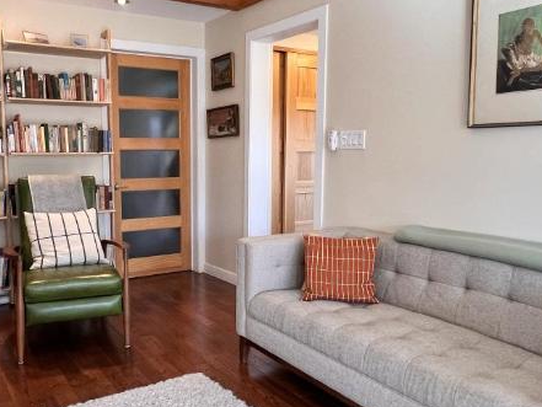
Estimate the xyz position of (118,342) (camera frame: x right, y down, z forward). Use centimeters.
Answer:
(-98, 88, 307)

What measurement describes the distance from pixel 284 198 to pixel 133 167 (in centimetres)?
158

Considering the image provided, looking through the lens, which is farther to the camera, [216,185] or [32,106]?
[216,185]

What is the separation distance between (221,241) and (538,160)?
290 cm

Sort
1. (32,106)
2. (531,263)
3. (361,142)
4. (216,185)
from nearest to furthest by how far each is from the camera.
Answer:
(531,263)
(361,142)
(32,106)
(216,185)

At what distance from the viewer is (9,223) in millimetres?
3573

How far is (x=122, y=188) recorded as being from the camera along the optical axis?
442 cm

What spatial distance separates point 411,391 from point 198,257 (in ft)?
10.8

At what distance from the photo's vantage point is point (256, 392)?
97.2 inches

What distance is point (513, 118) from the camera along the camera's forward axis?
2427 mm

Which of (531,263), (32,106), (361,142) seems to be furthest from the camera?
(32,106)

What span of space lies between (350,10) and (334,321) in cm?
201

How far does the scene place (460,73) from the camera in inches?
104

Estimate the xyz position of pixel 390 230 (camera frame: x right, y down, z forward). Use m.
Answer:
(0.68, 0.16, 3.04)

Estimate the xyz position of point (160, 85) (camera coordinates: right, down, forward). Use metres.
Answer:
(-1.07, -1.12, 4.58)

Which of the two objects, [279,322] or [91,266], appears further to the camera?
[91,266]

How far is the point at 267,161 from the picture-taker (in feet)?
14.2

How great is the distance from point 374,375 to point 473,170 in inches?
47.4

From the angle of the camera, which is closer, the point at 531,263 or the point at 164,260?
the point at 531,263

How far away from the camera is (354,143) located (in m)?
3.25

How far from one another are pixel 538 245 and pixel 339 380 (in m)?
1.04

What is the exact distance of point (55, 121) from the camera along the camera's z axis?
3974 millimetres

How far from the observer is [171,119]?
4.68 meters
